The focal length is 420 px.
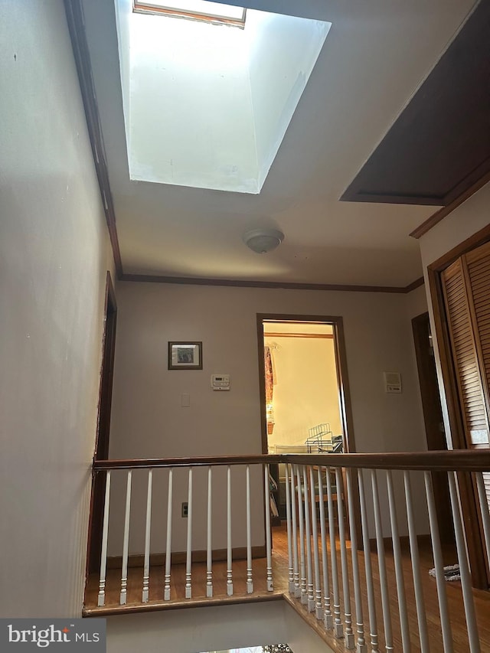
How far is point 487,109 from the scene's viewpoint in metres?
1.96

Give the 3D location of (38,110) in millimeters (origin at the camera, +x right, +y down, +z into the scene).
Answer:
(-564, -590, 1162)

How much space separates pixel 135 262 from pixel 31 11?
8.10ft

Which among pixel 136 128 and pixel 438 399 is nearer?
pixel 136 128

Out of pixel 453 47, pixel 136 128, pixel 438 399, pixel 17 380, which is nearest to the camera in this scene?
pixel 17 380

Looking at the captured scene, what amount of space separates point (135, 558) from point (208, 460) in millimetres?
1187

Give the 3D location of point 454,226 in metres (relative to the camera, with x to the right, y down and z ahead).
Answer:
(1.34, -0.64, 2.73)

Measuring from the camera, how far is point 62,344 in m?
1.58

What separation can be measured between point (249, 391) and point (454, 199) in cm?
216

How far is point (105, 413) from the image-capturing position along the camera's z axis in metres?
3.36

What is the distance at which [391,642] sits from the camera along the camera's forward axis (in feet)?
4.87

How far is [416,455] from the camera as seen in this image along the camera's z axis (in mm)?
1318

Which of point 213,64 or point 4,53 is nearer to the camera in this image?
point 4,53

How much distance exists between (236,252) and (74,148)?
181 centimetres

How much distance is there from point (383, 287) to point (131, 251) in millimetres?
2445

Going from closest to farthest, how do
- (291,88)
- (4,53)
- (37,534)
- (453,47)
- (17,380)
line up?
1. (4,53)
2. (17,380)
3. (37,534)
4. (453,47)
5. (291,88)

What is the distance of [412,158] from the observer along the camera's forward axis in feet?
7.48

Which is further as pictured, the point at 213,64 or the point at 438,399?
the point at 438,399

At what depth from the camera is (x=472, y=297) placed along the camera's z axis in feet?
8.50

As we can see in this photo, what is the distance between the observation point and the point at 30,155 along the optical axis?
110 cm

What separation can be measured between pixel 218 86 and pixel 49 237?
1.63 m

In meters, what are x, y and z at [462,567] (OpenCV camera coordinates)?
(0.59, 0.65, 1.15)

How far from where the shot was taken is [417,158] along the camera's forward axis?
2283 mm
